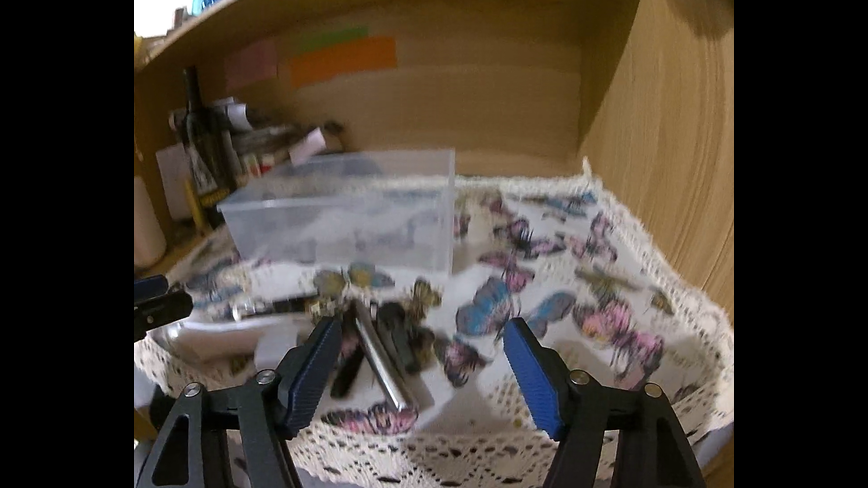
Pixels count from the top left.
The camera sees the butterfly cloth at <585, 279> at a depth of 8.2 inches.
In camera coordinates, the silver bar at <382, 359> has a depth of 6.4 inches.
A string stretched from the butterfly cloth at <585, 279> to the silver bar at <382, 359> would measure 6.8 inches.
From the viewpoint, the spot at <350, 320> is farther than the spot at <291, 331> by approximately 1.1 inches.
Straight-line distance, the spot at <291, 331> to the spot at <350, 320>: 1.8 inches.
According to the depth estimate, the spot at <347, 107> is 17.1 inches from the camera.
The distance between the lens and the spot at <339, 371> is 6.4 inches.
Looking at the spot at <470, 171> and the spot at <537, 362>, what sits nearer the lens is the spot at <537, 362>.
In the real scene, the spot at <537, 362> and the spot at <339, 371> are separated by 5.3 inches, point to point.
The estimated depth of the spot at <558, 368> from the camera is 3.0 inches.
